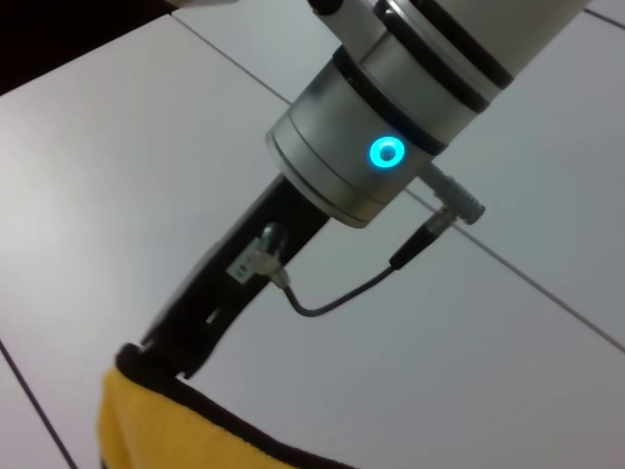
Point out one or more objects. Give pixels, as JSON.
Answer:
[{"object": "yellow towel", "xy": [177, 442]}]

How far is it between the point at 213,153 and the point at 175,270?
0.494ft

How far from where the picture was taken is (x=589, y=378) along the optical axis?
0.545 meters

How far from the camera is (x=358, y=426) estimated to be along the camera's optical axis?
531mm

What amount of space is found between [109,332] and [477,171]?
0.383 m

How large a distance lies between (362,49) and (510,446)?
36.8 cm

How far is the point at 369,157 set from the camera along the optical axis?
0.272 metres

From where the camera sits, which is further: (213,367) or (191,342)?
(213,367)

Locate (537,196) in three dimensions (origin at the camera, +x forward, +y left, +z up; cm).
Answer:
(65.5, -21.6, 3.7)

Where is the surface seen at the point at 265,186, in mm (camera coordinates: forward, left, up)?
(682, 47, 48)

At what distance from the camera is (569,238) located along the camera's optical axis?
2.036 ft

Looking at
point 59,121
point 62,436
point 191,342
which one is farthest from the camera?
point 59,121

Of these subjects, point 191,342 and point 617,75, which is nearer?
point 191,342

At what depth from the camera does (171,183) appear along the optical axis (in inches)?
27.22

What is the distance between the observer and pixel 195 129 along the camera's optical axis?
73.9 cm

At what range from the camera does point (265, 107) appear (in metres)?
0.757

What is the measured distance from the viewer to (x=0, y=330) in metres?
0.595

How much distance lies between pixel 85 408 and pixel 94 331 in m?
0.070
